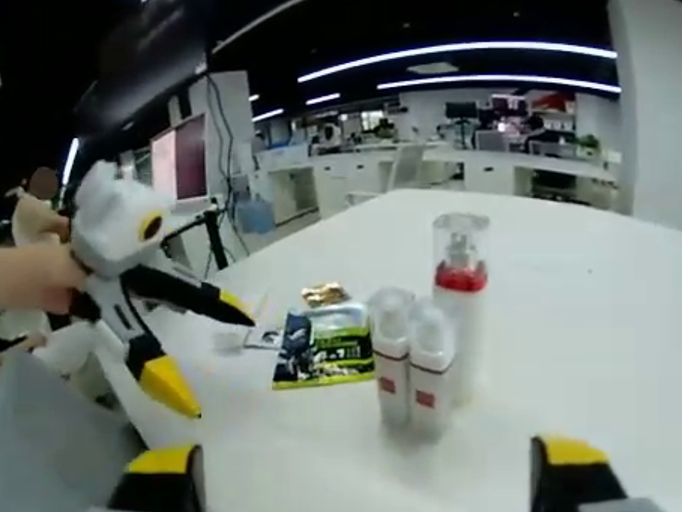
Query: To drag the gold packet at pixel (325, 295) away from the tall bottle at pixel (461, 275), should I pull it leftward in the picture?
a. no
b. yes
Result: b.
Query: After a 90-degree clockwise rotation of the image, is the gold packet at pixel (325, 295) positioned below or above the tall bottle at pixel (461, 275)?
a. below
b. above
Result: b.
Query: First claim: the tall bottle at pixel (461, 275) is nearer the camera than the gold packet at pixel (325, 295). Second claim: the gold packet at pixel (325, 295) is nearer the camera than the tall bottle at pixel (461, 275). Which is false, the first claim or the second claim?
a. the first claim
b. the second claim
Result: b.
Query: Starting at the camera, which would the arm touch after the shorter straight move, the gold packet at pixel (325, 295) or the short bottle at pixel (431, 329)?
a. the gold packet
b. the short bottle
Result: b.
